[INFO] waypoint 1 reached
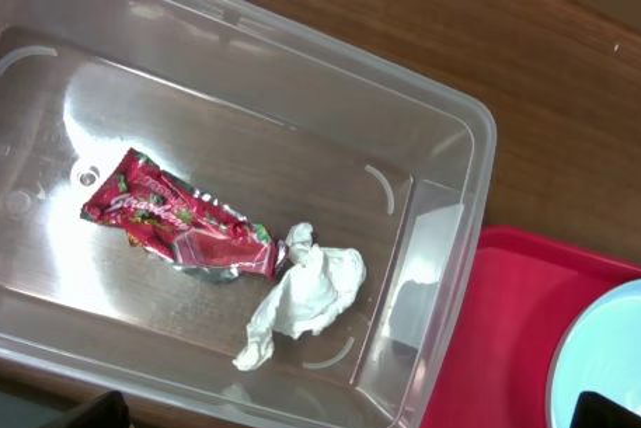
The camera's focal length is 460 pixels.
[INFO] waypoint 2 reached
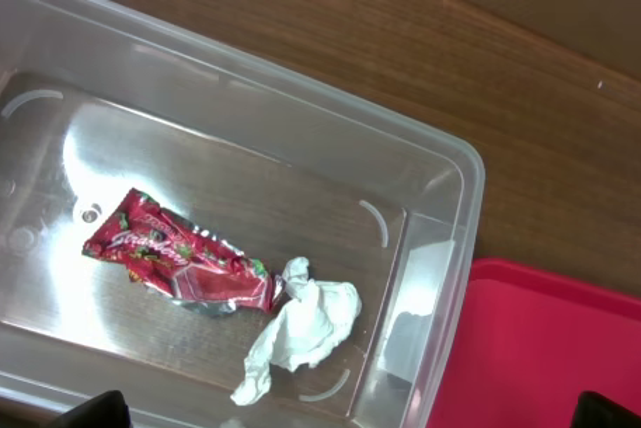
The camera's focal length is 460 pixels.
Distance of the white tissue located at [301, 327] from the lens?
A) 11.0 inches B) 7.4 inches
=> A)
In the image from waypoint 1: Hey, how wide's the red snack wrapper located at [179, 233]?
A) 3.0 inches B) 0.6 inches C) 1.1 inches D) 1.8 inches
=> D)
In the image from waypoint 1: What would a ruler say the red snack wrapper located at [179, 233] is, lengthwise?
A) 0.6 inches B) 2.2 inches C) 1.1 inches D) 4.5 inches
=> D)
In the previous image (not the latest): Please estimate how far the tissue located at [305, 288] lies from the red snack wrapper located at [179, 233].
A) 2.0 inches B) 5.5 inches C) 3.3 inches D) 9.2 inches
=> C)
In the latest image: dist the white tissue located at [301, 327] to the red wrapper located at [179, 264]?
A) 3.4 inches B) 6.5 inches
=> A)
